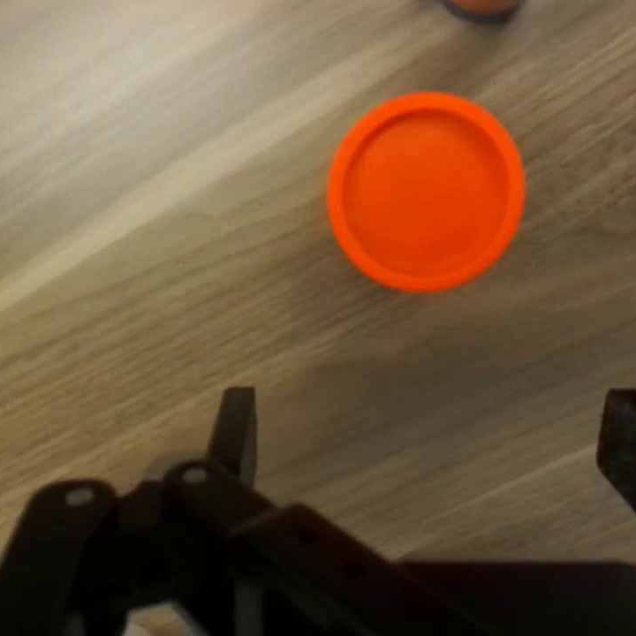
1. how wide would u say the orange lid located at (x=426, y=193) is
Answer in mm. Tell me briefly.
To grasp the orange lid located at (x=426, y=193), the gripper must open about 50 millimetres.
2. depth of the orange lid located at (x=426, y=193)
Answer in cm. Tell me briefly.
The camera sees the orange lid located at (x=426, y=193) at a depth of 17.0 centimetres.
